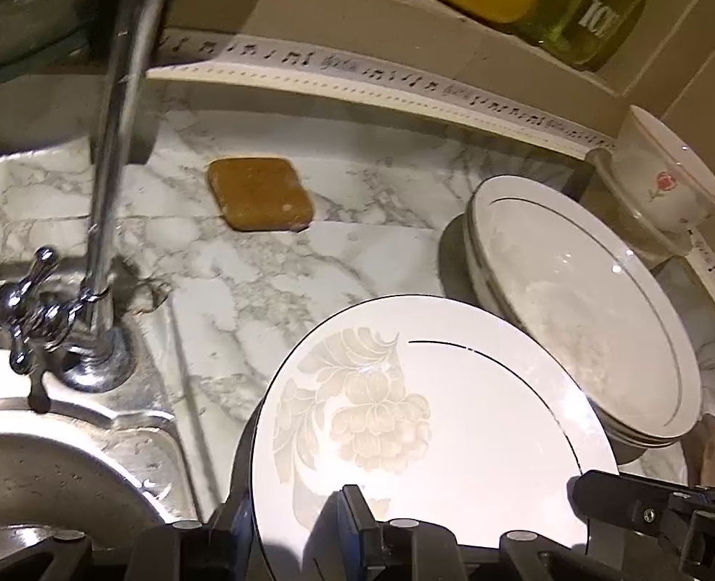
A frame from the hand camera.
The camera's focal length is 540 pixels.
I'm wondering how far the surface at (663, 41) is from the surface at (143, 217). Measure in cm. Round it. 43 cm
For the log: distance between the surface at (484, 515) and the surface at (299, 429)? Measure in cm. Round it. 8 cm
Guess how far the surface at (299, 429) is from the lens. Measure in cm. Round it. 16 cm
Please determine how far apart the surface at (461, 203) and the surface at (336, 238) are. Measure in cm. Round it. 13 cm
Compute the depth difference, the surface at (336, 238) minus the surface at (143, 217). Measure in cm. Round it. 5 cm
